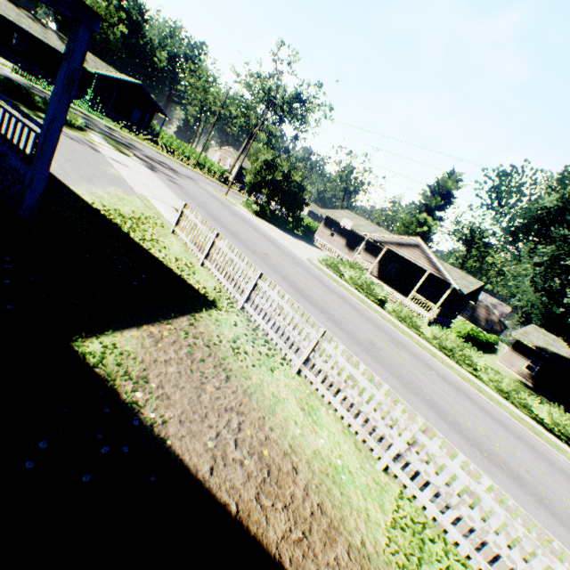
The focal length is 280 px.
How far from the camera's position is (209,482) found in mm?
3463

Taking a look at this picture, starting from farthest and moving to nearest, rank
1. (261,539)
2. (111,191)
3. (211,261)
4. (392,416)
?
(111,191), (211,261), (392,416), (261,539)

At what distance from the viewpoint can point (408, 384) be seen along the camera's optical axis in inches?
407

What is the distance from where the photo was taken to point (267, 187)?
104 ft

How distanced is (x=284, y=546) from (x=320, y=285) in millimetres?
14629

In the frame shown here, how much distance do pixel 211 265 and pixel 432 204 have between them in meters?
44.3

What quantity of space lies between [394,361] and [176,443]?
10.3 m

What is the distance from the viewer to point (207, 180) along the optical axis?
39219mm

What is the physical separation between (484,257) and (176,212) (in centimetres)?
6134

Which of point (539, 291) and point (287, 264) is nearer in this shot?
point (287, 264)

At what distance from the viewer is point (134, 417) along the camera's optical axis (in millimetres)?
3631

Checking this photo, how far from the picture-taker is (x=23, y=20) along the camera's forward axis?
3659cm

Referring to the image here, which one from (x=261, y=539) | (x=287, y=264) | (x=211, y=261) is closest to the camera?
(x=261, y=539)

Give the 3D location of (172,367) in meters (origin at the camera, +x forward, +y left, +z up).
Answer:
(4.81, 1.90, -1.39)

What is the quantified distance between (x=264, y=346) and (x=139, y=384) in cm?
336

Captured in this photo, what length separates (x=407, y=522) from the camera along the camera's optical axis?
15.0 feet

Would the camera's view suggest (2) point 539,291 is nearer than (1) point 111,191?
No

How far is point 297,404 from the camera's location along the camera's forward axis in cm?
575

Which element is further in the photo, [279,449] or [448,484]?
[448,484]

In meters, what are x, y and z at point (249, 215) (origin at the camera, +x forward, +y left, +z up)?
(28.97, 3.58, 7.02)

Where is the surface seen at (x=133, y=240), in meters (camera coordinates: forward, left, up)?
(8.41, 4.48, 1.33)

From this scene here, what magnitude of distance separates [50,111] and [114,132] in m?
31.0

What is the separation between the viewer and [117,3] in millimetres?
69875
